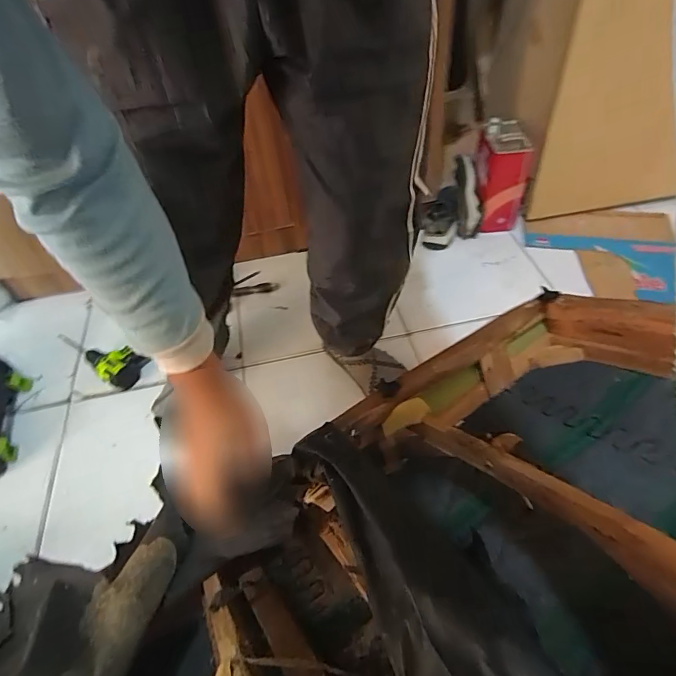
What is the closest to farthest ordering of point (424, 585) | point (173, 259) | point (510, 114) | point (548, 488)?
point (424, 585), point (173, 259), point (548, 488), point (510, 114)

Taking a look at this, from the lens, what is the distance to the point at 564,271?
116.5 centimetres

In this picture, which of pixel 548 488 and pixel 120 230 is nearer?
pixel 120 230

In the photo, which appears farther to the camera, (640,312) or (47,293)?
(47,293)

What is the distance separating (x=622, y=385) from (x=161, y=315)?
0.74 m

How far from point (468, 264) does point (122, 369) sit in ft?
2.94

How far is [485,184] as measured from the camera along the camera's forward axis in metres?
1.24

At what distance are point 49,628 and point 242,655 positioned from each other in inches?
9.19

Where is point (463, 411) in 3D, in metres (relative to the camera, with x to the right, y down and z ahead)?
(0.237, 0.140, 0.837)

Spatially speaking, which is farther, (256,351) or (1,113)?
(256,351)

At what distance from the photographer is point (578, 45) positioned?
0.98 m

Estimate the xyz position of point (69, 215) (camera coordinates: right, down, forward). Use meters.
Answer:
(-0.201, -0.091, 0.341)

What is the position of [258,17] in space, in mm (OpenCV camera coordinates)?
(-78, -317, 460)

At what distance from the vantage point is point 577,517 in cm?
43.1

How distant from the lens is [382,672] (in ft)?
1.62

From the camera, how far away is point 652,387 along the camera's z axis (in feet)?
2.35

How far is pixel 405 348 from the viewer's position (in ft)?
3.32

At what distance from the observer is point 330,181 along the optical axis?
57.0cm

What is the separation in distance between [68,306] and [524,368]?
3.696 ft

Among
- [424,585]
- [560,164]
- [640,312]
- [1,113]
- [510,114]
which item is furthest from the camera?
[510,114]

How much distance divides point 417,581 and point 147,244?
1.153 ft

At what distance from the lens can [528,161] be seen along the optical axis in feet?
3.80

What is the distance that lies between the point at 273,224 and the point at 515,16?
78.9 centimetres
